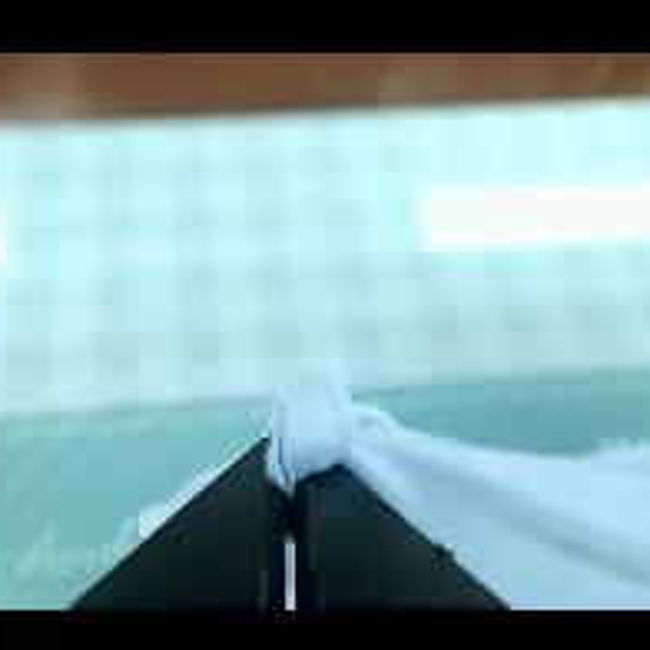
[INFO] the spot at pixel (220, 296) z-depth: 33.6 cm
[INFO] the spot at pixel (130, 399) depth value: 30.9 cm
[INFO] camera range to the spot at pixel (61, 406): 30.7 cm
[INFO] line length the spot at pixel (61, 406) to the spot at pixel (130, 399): 2.7 cm
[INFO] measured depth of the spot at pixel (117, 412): 30.6 cm
